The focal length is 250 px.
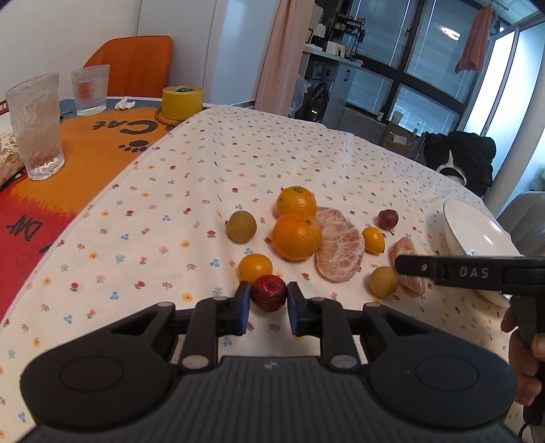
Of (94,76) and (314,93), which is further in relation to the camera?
(314,93)

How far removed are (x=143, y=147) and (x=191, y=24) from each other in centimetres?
77.8

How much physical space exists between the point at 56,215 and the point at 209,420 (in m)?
0.262

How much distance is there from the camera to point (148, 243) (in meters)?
0.193

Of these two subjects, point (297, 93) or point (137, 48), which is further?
point (297, 93)

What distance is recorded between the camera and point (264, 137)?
40.0 centimetres

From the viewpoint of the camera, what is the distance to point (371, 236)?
23.9 centimetres

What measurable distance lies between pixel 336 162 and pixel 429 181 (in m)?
0.247

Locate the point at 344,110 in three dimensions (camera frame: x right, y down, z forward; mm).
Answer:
(823, -1317, 2540)

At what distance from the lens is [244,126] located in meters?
0.418

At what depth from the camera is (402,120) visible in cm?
235.0

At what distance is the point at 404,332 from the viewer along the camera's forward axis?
76 mm

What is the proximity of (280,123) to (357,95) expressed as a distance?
2.569 meters

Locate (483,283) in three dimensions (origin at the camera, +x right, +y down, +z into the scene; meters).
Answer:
(0.131, 0.034, 0.113)

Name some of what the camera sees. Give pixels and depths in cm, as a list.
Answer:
- small orange fruit (255, 268): 17.8 cm
- small red fruit (269, 293): 14.3 cm
- bench (211, 164): 27.9 cm

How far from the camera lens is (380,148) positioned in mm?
515

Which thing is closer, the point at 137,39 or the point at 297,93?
the point at 137,39

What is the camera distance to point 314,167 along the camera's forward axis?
0.350 m
